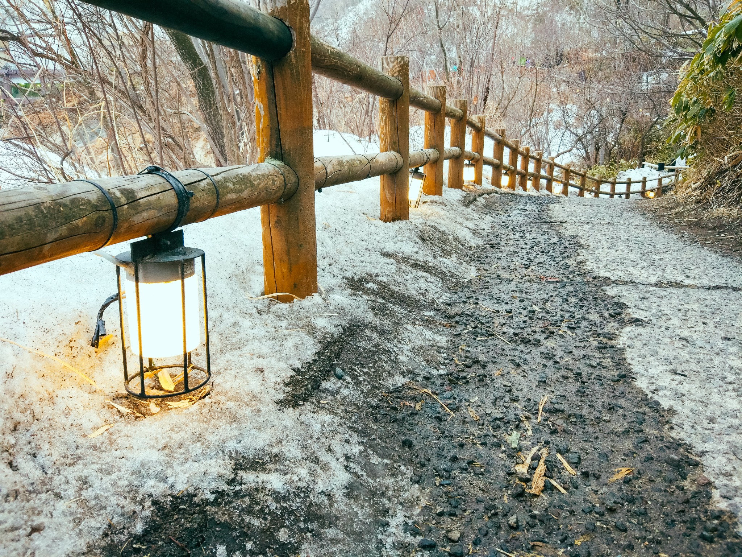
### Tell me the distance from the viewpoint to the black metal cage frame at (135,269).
The black metal cage frame at (135,269) has a depth from the camera of 1.29 m.

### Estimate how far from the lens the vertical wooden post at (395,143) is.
The vertical wooden post at (395,143) is at a depth of 2.87 m.

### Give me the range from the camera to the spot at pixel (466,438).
From the lens, the spot at pixel (466,438) is about 1.52 m away.

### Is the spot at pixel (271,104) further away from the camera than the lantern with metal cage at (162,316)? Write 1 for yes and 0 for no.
1

